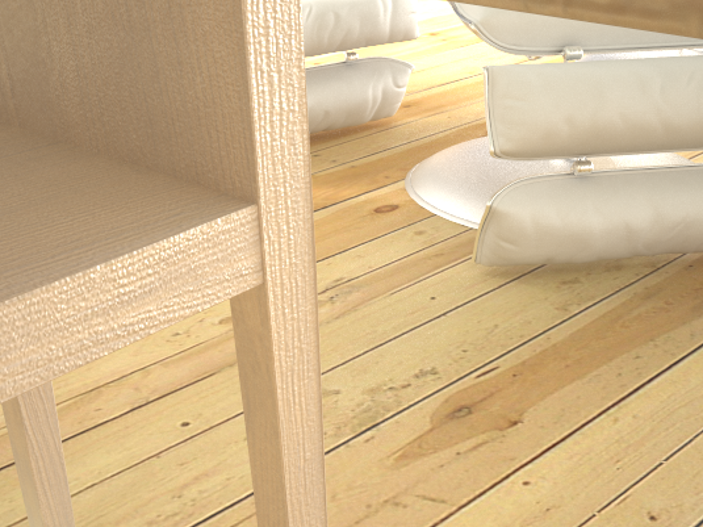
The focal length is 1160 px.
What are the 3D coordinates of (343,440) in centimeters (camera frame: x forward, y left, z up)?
(126, 1, -19)

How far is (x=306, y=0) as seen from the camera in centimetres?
213

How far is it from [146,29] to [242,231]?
13cm

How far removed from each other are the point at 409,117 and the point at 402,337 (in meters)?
1.06

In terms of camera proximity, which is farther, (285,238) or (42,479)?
(42,479)

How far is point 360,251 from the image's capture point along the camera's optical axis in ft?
5.80

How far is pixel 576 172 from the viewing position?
164 centimetres

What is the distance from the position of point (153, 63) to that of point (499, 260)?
1059 millimetres

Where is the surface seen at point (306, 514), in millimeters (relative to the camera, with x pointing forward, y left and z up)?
(763, 29, -164)

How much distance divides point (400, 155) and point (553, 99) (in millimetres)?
680

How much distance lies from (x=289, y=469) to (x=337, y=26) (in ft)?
5.05

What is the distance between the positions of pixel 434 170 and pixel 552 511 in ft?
3.20

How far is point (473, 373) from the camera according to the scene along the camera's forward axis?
1.41 meters

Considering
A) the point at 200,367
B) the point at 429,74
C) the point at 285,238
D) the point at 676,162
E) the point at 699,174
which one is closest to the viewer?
the point at 285,238

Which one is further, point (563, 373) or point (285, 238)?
point (563, 373)

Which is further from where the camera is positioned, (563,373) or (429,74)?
(429,74)

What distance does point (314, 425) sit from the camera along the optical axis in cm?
74

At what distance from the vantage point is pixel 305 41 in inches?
84.1

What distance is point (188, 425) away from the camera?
50.3 inches

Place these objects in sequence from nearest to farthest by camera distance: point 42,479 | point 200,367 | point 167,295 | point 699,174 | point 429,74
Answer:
1. point 167,295
2. point 42,479
3. point 200,367
4. point 699,174
5. point 429,74

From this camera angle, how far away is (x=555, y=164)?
77.5 inches

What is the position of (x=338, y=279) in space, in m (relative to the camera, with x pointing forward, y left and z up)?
(1.67, 0.02, -0.02)

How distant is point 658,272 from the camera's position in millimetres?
1714
